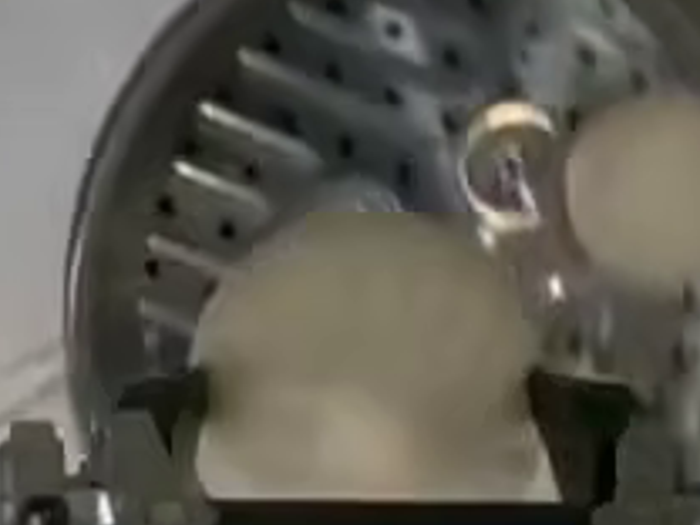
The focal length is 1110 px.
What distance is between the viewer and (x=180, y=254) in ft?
1.310

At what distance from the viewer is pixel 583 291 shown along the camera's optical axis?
43.9 cm

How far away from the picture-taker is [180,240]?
39.9 cm

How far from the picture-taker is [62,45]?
51.5 centimetres

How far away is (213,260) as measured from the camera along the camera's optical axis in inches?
15.85

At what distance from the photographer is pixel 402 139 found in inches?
16.38

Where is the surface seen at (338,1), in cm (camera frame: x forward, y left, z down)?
(40.1, 0.5, -9.7)

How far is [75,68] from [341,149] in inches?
6.87

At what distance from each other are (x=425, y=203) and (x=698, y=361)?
5.16 inches

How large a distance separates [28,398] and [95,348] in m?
0.188

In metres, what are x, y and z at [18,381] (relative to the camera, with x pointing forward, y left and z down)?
(0.529, 0.158, 0.056)

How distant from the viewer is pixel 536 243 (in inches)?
17.07

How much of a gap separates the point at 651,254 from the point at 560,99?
0.070m

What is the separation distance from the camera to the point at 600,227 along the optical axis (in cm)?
41.1

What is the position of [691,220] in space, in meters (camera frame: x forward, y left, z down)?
(0.399, -0.122, -0.016)

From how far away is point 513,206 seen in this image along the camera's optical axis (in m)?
0.430

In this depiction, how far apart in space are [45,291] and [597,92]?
0.896 feet
